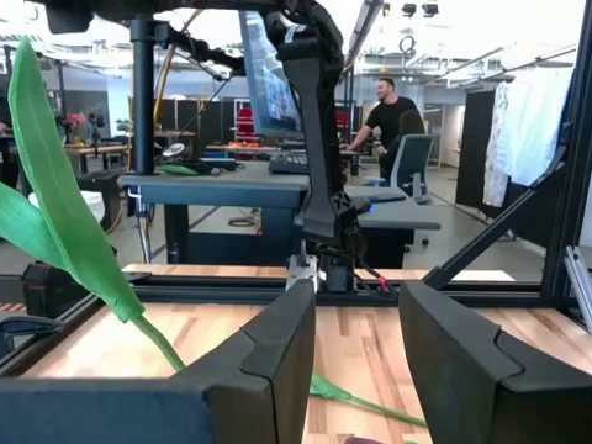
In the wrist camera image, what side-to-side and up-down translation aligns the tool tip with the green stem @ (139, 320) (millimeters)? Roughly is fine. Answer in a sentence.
Go 86 millimetres to the left and 37 millimetres down.
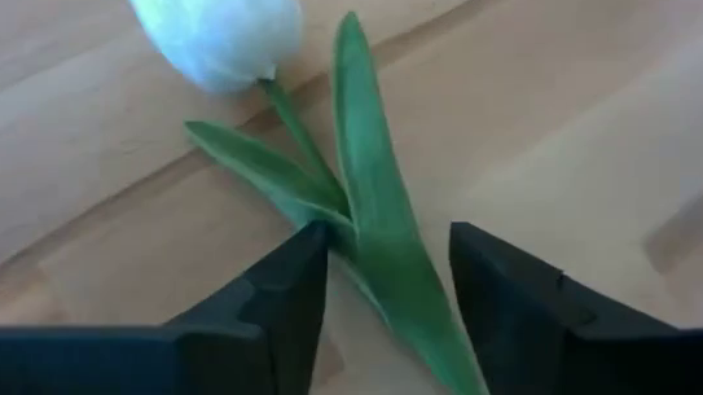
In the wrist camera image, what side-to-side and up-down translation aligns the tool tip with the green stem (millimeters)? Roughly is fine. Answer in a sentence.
Go 30 millimetres to the left and 34 millimetres up.
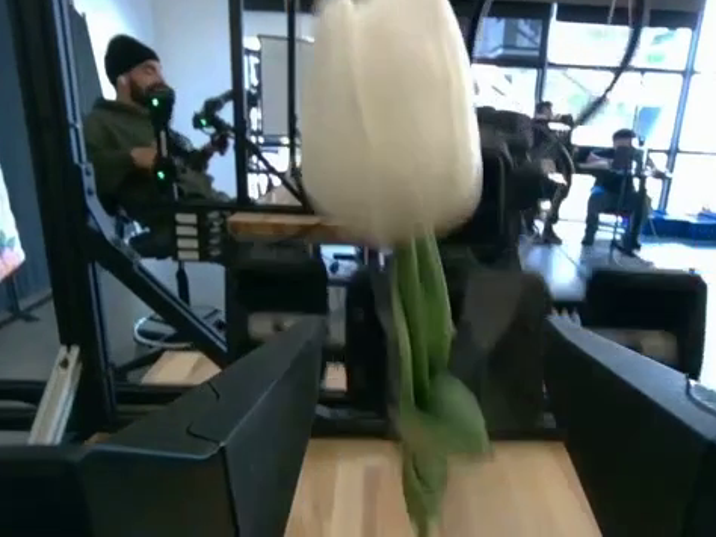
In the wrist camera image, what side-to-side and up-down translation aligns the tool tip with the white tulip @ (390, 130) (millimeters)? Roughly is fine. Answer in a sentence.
Go 12 millimetres to the left and 45 millimetres up.
